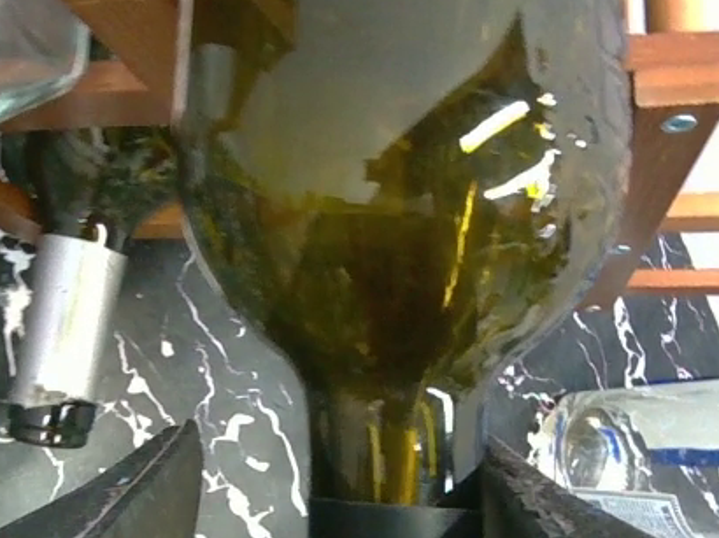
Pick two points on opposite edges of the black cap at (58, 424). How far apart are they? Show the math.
Physical span ≈ 2.6 cm
Opposite edges: (9, 424), (92, 424)
Apparent span = 92 - 9 = 83 px
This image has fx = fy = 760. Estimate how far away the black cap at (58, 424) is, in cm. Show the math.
Distance = focal length × physical span / apparent span = 760 × 2.6 / 83 = 23.8 cm
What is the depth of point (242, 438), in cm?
35.0
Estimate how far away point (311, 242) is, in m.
0.10
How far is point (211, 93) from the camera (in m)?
0.11
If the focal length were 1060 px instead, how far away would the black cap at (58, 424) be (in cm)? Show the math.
Distance = focal length × physical span / apparent span = 1060 × 2.6 / 83 = 33.2 cm
